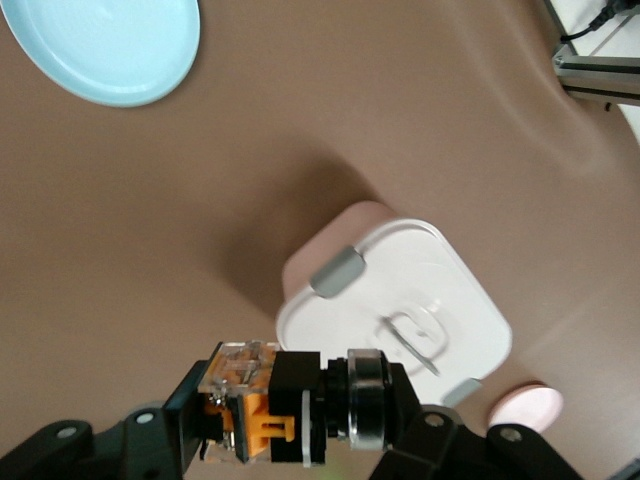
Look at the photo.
point-to-point distance the blue plate @ (104,44)–the orange switch @ (263,420) (m) ... 0.457
the spot at (131,355) ↔ the spot at (79,285) distance (m) ... 0.142
the blue plate @ (104,44) vs the orange switch @ (263,420) depth delta (m) ... 0.294
estimated 3D distance, the spot at (244,33) to the spot at (453,120) (m) ... 0.308
true distance the spot at (73,425) to the spot at (523,182) (m) ... 0.675
range to the spot at (131,355) (m) ... 0.605
camera proximity the spot at (73,425) vs the spot at (453,120) ... spot at (73,425)
